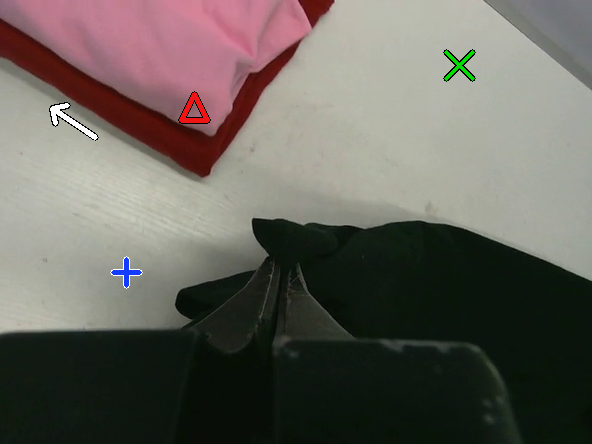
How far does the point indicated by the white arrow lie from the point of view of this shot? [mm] 252 mm
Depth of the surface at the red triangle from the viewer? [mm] 218 mm
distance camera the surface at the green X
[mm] 396 mm
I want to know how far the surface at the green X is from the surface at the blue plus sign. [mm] 392 mm
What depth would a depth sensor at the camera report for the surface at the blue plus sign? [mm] 266 mm
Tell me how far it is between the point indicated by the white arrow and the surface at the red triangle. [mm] 116 mm
